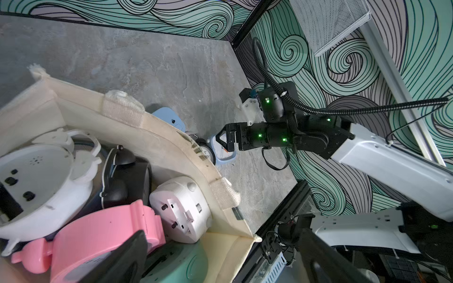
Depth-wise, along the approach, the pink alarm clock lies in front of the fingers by 0.035 m.
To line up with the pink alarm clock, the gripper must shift left.
